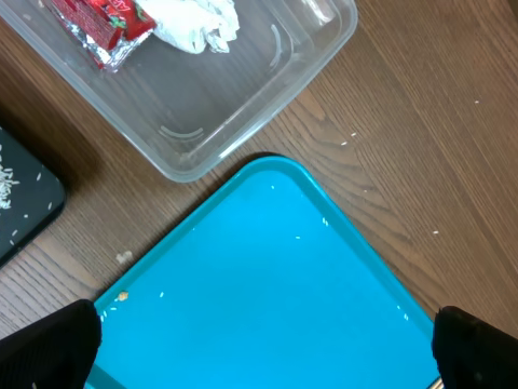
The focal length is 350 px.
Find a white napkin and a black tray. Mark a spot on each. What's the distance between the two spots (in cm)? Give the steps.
White napkin: pixel (198, 23), depth: about 27.8 cm
Black tray: pixel (37, 195), depth: about 29.8 cm
Offset in the image plane: about 19.7 cm
Depth offset = 29.8 - 27.8 = 2.0 cm
Total distance = sqrt(offset in the image plane^2 + depth offset^2) = sqrt(19.7^2 + 2.0^2) = 19.8 cm
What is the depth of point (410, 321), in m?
0.429
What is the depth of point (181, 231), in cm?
33.8
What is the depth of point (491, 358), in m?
0.072
